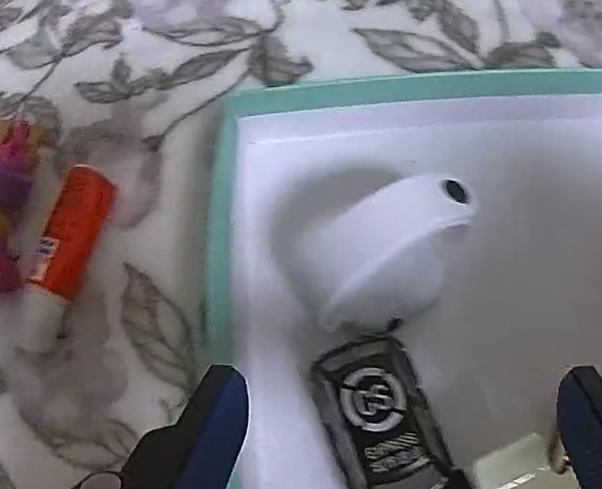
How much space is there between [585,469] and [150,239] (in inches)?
7.15

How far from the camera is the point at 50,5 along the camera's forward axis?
0.958ft

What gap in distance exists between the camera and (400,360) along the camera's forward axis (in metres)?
0.165

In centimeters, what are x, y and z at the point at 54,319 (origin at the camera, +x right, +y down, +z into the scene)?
(-9.7, 2.9, 20.5)

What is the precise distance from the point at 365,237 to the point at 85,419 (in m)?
0.129

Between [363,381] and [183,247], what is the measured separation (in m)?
0.096

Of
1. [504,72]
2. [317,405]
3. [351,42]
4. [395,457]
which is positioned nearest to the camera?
[395,457]

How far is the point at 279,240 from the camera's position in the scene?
0.698 ft

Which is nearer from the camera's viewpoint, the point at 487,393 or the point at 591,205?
the point at 487,393

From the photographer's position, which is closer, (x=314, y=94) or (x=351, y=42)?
(x=314, y=94)

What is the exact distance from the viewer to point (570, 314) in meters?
0.188

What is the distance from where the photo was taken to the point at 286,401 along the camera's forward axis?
190 mm

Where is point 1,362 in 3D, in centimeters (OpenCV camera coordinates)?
(-12.8, 4.9, 21.1)

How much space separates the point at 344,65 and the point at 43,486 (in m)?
0.220

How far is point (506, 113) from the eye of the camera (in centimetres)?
21.7

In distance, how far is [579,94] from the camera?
207mm

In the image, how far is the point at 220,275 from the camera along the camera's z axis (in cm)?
18.7

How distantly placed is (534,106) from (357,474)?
0.523ft

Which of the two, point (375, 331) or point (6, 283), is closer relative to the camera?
point (375, 331)

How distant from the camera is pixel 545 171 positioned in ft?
0.692

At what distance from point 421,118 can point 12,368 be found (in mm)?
198

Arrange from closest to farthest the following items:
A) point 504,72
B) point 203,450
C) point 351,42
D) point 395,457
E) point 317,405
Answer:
point 203,450
point 395,457
point 317,405
point 504,72
point 351,42

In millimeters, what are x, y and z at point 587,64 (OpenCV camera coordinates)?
(134, -87, 234)
